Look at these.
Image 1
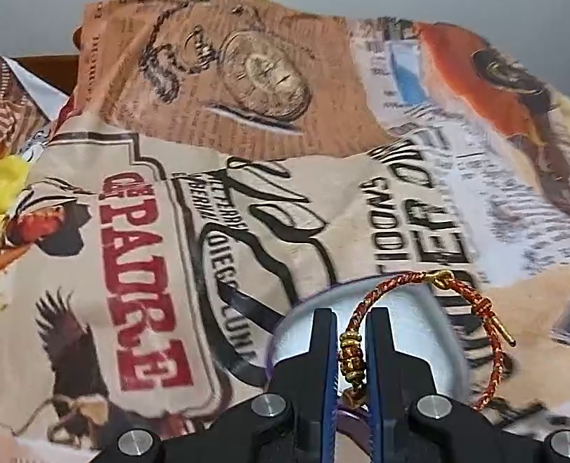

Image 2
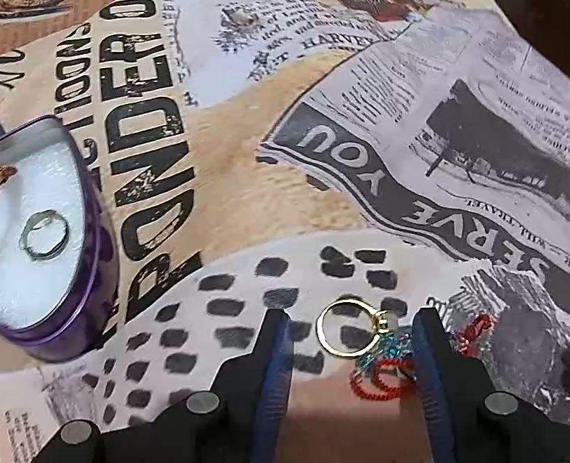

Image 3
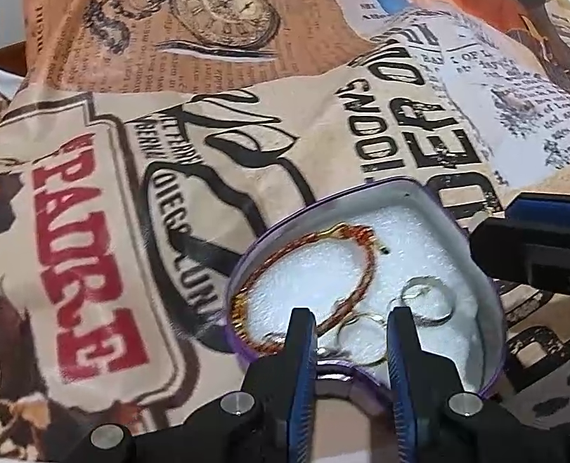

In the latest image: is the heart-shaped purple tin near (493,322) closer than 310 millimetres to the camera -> Yes.
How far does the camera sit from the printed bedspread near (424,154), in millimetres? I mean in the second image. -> 205 millimetres.
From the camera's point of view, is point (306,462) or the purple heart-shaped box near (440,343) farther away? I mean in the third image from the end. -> The purple heart-shaped box near (440,343).
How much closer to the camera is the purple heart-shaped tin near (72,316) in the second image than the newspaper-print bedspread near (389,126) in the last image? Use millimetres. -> 95 millimetres.
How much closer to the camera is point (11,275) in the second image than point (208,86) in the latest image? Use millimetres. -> 229 millimetres.
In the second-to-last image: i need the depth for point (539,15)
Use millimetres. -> 1640 millimetres.
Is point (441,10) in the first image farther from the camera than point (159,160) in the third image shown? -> Yes.
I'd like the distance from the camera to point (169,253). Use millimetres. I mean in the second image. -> 166 millimetres.
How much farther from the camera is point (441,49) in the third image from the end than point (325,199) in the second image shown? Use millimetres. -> 501 millimetres.
